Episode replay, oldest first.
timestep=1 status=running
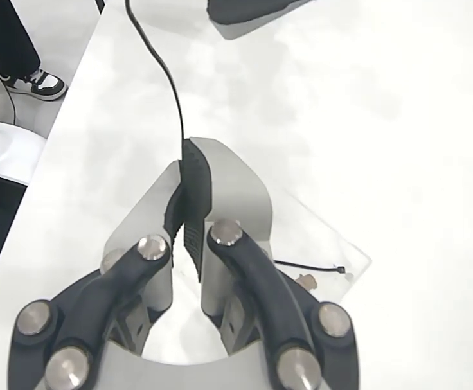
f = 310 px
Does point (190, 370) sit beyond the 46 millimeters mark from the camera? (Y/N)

Y

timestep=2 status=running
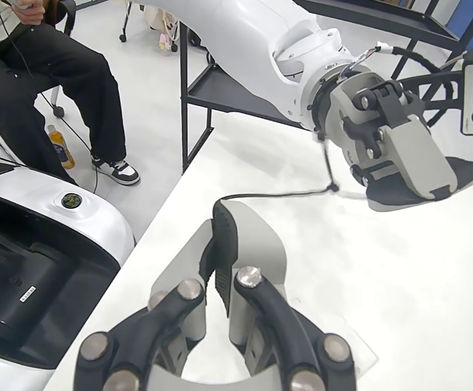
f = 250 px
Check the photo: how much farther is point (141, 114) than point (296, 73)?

Depth difference is 1238 millimeters.

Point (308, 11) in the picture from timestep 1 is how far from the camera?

The camera is 337 millimeters from point (308, 11) in the picture from timestep 1.

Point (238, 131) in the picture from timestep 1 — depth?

Close to 280 millimeters.

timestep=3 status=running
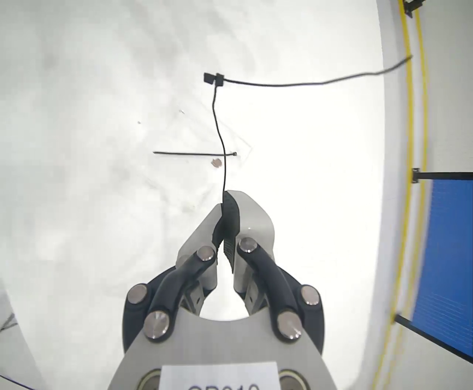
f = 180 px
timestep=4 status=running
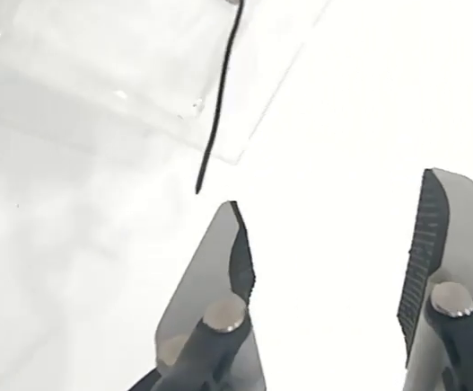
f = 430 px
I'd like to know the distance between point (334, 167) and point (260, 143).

I get 63 millimeters.

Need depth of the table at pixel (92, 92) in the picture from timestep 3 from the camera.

177 millimeters or so.

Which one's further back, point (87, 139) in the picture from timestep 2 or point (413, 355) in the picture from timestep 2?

That's point (87, 139) in the picture from timestep 2.

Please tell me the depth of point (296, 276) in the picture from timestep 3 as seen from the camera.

Somewhere near 286 millimeters.

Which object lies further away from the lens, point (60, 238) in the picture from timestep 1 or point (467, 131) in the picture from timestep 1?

Point (467, 131) in the picture from timestep 1, it's more distant.

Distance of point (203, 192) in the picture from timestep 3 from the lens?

Its depth is about 227 millimeters.

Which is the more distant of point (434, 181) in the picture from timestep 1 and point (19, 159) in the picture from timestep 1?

Looks like point (19, 159) in the picture from timestep 1.

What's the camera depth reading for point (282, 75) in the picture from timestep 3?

244 millimeters from the camera.

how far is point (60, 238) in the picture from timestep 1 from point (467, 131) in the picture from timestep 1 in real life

They're about 360 millimeters apart.

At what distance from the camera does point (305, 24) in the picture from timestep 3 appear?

Approximately 247 millimeters.

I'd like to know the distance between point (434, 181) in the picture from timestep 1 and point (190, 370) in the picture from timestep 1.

I'd say 265 millimeters.

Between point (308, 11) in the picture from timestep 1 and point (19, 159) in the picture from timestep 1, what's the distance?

Roughly 584 millimeters.

